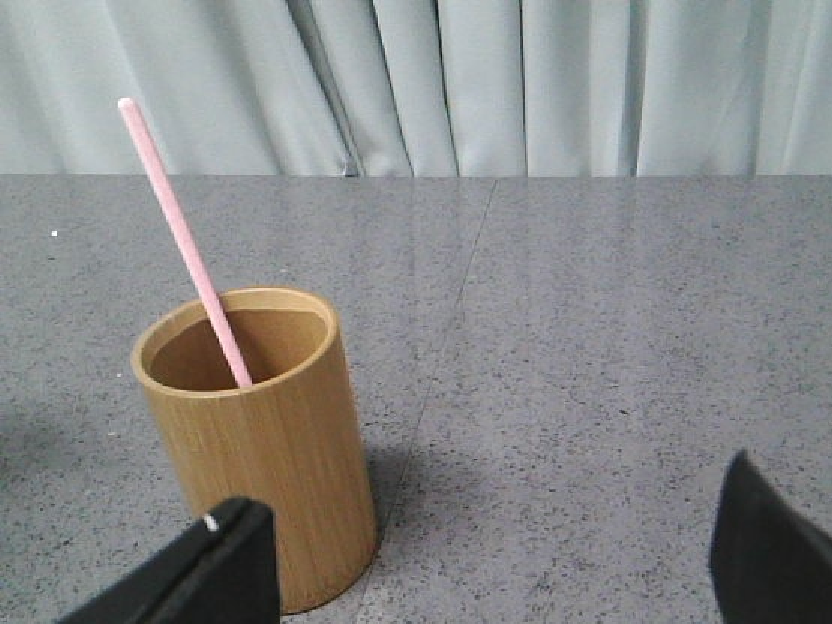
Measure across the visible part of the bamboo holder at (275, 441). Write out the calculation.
Real size ~ 7.6 cm
Edges: (180, 483), (354, 413)
Size in pixels = sqrt((354 - 180)**2 + (483 - 413)**2) = 188 px
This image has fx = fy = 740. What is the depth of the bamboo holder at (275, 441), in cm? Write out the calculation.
Distance from the camera = focal length * real size / size in pixels = 740 * 7.6 / 188 = 29.9 cm
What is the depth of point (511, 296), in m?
0.566
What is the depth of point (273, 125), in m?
0.776
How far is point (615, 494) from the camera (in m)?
0.393
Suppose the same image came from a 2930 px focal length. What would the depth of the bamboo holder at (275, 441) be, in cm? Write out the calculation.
Distance from the camera = focal length * real size / size in pixels = 2930 * 7.6 / 188 = 118.4 cm
